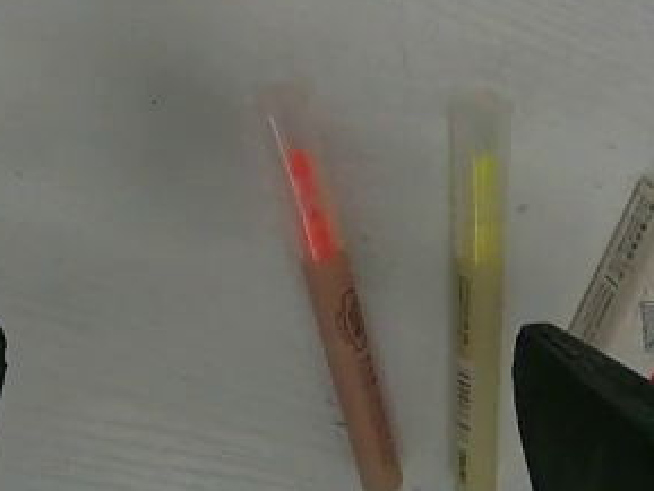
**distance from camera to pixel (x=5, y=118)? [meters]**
about 0.176 meters

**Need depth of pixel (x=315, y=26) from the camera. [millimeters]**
about 183 millimeters

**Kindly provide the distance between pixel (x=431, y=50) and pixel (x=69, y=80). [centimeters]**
about 7.7 centimeters

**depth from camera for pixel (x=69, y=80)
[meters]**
about 0.176 meters

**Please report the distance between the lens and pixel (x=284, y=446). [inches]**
about 9.1 inches

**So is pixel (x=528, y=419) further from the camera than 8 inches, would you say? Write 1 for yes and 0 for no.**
0

